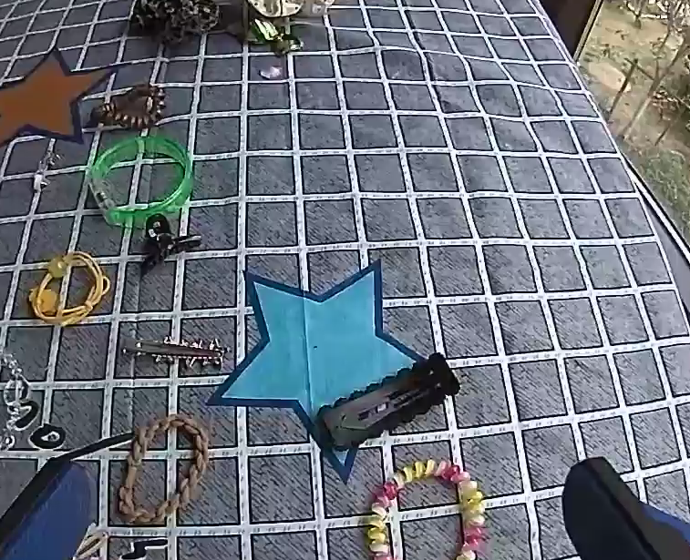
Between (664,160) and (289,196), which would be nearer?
(289,196)

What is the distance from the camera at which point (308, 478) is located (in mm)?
289

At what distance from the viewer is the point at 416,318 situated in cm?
34.7

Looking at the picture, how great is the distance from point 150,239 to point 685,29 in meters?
0.979

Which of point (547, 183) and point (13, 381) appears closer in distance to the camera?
point (13, 381)

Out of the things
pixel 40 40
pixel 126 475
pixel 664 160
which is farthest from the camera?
pixel 664 160

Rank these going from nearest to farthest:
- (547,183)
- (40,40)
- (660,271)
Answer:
(660,271) < (547,183) < (40,40)

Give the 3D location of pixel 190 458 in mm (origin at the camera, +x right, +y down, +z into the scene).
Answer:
(-84, 98, 289)

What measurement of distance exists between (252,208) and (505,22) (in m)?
0.365

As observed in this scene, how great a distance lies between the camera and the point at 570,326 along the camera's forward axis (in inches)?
13.90

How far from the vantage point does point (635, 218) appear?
406 millimetres

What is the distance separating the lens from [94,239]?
14.07 inches

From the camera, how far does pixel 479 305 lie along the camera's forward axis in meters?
0.355

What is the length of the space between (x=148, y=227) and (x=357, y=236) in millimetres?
139

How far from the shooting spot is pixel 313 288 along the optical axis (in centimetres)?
35.1

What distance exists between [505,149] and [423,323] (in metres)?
0.179

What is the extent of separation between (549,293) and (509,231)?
0.054m

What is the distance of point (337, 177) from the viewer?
40.1 cm

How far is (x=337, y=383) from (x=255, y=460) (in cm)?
6.5

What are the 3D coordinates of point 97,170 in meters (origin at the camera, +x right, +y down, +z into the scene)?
(-0.179, -0.081, 0.374)

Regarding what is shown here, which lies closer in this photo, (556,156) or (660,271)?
(660,271)

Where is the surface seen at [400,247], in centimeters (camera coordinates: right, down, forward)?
(3.7, -2.2, 37.4)

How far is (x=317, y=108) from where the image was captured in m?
0.437
